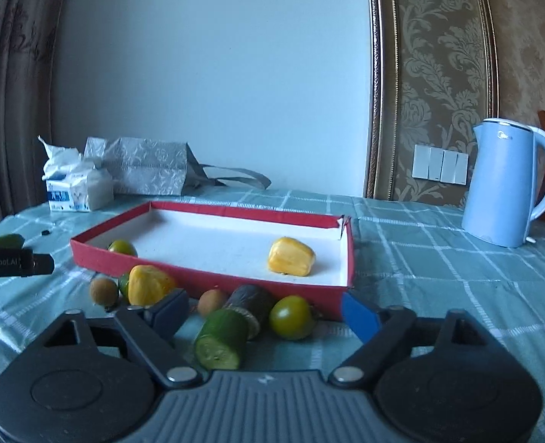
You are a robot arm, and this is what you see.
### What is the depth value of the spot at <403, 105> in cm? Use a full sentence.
The camera is separated from the spot at <403, 105> by 64.2cm.

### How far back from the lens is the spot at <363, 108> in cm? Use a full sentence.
The distance between the camera and the spot at <363, 108> comes out to 72.2cm.

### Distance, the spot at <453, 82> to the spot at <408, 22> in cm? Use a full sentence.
In the real scene, the spot at <453, 82> and the spot at <408, 22> are separated by 20.7cm, point to point.

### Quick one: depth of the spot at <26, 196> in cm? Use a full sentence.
The spot at <26, 196> has a depth from the camera of 76.8cm.

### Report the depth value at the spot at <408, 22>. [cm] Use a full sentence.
Along the camera's viewing axis, the spot at <408, 22> is 56.5cm out.

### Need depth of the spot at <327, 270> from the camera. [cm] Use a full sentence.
The camera depth at the spot at <327, 270> is 31.1cm.

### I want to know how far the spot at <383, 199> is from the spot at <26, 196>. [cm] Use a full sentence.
In the real scene, the spot at <383, 199> and the spot at <26, 196> are separated by 122.2cm, point to point.

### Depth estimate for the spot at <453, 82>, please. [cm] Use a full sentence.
From where the picture was taken, the spot at <453, 82> is about 59.4cm away.

